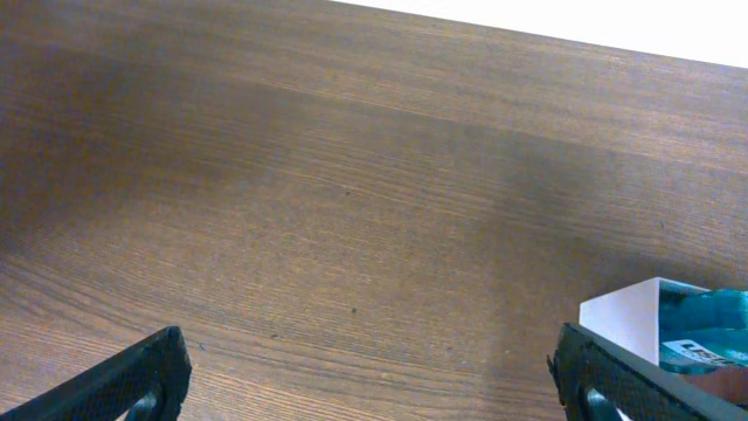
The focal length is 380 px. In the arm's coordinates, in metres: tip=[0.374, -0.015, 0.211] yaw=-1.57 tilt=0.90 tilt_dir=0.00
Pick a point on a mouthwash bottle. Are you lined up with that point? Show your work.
Mouthwash bottle: at (703, 317)
Where the gripper would land, going straight down: (372, 375)
Gap right in the picture ≈ 0.183 m
Gap up in the picture ≈ 0.028 m
Picture right, in the arm's axes = (cos(yaw), sin(yaw)) = (cos(-1.57), sin(-1.57)) = (0.001, -1.000)
Picture up, in the arm's axes = (-sin(yaw), cos(yaw)) = (1.000, 0.001)
Move = gap right × picture right + gap up × picture up = 0.183 × (0.001, -1.000) + 0.028 × (1.000, 0.001) = (0.028, -0.183) m
New position = tip + move = (0.374, -0.015) + (0.028, -0.183) = (0.402, -0.198) m
Distance to move = √(0.028² + (-0.183)²) = 0.185 m
Lined up (within 0.02 m)? 0.185 ≥ 0.02, so no
